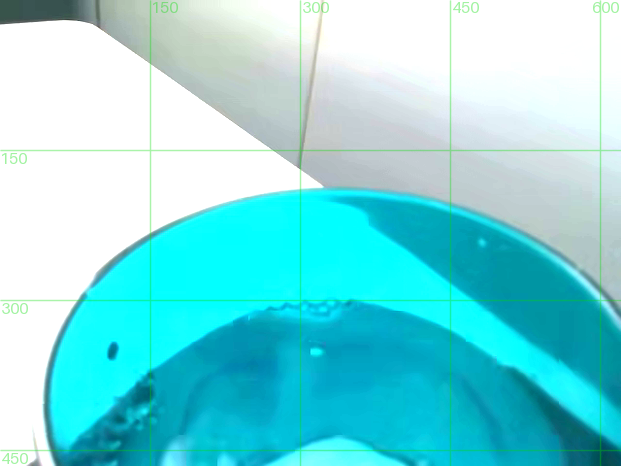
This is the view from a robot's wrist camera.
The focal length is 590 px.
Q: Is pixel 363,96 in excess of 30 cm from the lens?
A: Yep
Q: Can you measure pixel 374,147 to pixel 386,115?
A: Around 3.4 cm
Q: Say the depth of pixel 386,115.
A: Around 51.3 cm
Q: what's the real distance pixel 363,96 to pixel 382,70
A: Around 3.2 cm
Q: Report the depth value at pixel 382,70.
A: Around 49.9 cm
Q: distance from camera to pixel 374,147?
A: Around 53.5 cm
